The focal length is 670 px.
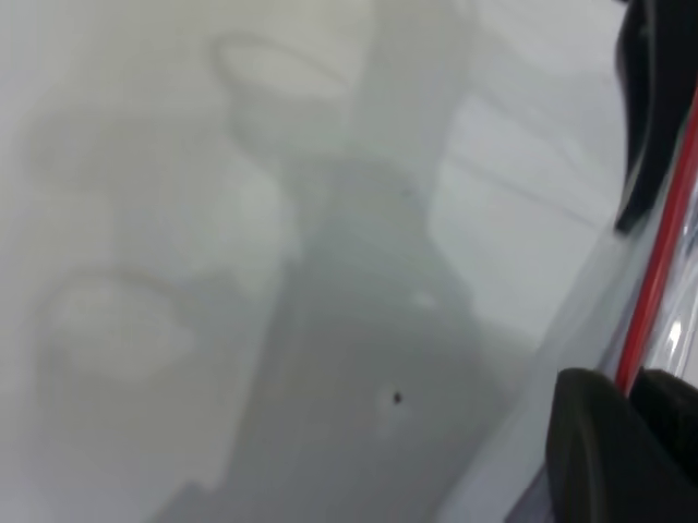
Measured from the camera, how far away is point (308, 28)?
1.206 feet

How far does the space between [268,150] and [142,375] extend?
12.6cm

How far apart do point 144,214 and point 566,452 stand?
0.642 feet

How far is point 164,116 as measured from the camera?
293mm

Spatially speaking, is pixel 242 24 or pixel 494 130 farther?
pixel 494 130

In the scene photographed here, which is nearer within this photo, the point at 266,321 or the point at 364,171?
the point at 266,321

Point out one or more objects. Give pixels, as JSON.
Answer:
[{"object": "red zipper", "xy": [666, 229]}]

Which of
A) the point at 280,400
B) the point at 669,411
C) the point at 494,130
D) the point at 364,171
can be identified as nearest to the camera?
the point at 669,411

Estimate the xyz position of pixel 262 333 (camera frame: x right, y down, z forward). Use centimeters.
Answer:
(-3.8, 2.6, 27.0)

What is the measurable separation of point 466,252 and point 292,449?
0.147 metres

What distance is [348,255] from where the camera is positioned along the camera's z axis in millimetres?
311

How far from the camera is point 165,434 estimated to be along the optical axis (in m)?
0.234

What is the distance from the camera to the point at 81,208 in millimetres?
253

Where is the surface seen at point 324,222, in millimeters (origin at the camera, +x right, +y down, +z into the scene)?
(-15, -22, 312)

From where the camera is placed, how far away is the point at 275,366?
0.874 ft

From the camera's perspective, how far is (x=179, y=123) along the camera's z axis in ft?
0.969

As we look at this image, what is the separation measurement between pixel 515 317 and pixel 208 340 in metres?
0.165

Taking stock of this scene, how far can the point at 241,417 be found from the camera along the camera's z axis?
250mm
